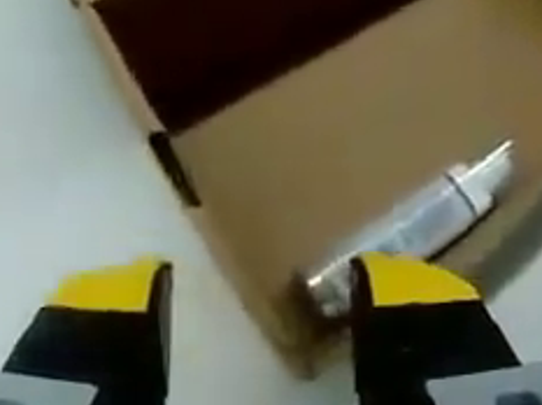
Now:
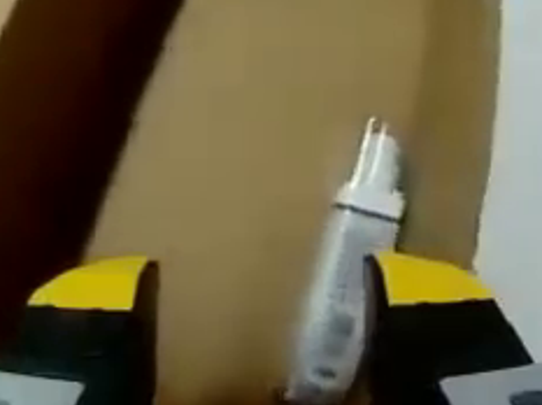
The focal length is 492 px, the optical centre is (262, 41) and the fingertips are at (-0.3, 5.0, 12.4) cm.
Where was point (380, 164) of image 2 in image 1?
[493, 171]
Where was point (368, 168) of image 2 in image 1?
[485, 168]
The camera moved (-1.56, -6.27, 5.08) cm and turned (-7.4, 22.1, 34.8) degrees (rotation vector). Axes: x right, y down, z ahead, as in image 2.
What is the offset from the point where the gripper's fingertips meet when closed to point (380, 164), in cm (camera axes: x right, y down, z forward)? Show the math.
Match in image 1: (493, 171)
Lens distortion: large, but it has little effect on this depth
Without the rotation = (493, 171) rotated by (7.4, -22.1, -34.8) degrees = (307, 14)
Shift in y = 14 - 164 = -150 px
Pixels from centre = 14 - 41 = -27 px
Depth = (focal length * move down - pixels from centre * move ahead) / shift = (492 * (-6.27) - (-27) * 5.08) / (-150) = (-3084.84 - (-137.16)) / (-150) = -2947.68 / (-150) = 19.7 cm
Right of the camera: about 4.9 cm
Down from the camera: about 5.1 cm
Offset = (right, down, depth) - fingertips = (4.9, 5.1, 19.7) - (-0.3, 5.0, 12.4) = (5.2, 0.1, 7.3) cm
Is that point where the fingertips would close? no
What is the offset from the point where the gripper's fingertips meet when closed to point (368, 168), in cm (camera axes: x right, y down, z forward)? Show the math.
Match in image 1: (485, 168)
Lens distortion: large, but it has little effect on this depth
Without the rotation = (485, 168) rotated by (7.4, -22.1, -34.8) degrees = (301, 16)
Shift in y = 16 - 168 = -152 px
Pixels from centre = 16 - 41 = -25 px
Depth = (focal length * move down - pixels from centre * move ahead) / shift = (492 * (-6.27) - (-25) * 5.08) / (-152) = (-3084.84 - (-127)) / (-152) = -2957.84 / (-152) = 19.5 cm
Right of the camera: about 4.4 cm
Down from the camera: about 5.2 cm
Offset = (right, down, depth) - fingertips = (4.4, 5.2, 19.5) - (-0.3, 5.0, 12.4) = (4.7, 0.2, 7.1) cm
Is that point where the fingertips would close? no
